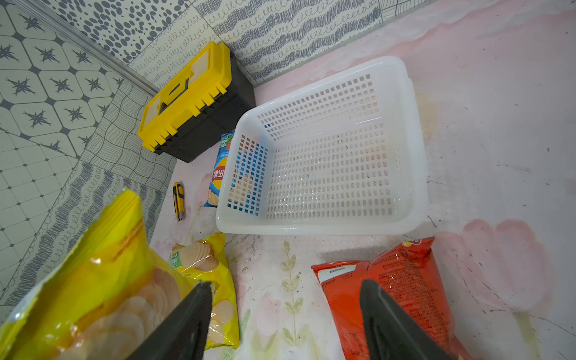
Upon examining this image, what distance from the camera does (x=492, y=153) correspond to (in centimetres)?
30.1

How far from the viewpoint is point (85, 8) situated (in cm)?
55.5

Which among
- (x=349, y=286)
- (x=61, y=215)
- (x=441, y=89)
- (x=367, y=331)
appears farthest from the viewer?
(x=61, y=215)

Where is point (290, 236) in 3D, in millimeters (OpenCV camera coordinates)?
(5, 107, 426)

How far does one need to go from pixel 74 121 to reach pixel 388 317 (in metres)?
0.889

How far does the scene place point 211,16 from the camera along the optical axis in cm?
54.7

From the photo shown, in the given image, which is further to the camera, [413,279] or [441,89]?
[441,89]

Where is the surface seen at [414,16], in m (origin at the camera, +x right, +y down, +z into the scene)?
(0.283, -0.340, 0.459)

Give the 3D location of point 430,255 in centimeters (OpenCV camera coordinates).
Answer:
(17.4, 8.6, 26.1)

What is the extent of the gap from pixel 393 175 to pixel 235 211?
0.306 m

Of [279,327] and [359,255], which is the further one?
[279,327]

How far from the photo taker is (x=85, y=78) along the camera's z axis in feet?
2.098

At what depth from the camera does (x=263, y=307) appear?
1.319ft

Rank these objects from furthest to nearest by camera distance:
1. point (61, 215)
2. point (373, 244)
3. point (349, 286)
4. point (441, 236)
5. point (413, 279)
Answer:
point (61, 215), point (373, 244), point (441, 236), point (349, 286), point (413, 279)

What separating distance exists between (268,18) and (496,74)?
501 millimetres

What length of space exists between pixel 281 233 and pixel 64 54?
847 mm

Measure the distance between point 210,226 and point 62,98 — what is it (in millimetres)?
569

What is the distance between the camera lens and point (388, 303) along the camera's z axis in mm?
75

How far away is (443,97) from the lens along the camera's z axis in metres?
0.365

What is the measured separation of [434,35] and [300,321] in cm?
57.0

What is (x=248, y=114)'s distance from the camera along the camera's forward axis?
1.560 feet

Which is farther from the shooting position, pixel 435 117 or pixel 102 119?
pixel 102 119

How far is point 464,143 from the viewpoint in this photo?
0.324m
